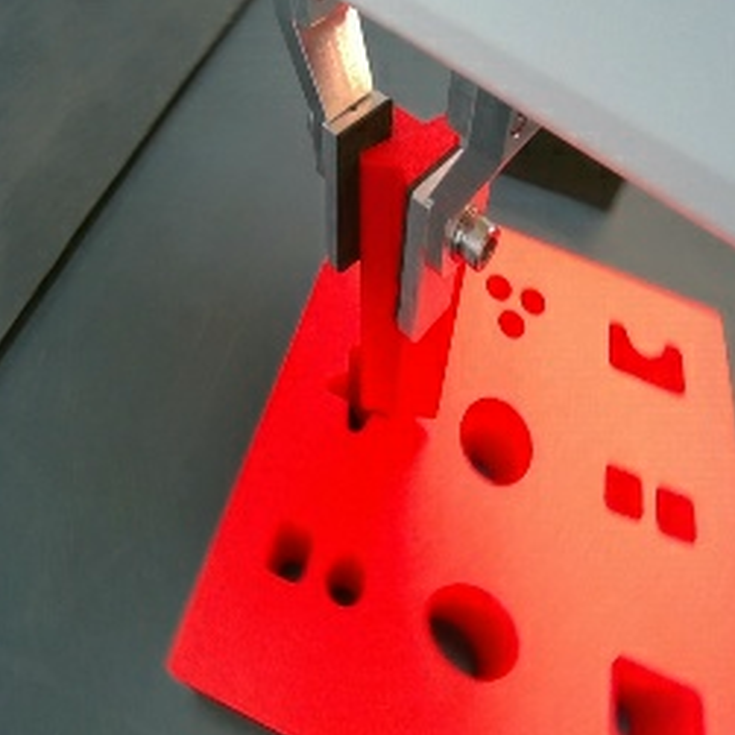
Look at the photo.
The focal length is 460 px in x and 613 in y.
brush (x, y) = Not found.
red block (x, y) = [575, 551]
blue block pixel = No blue block in this image.
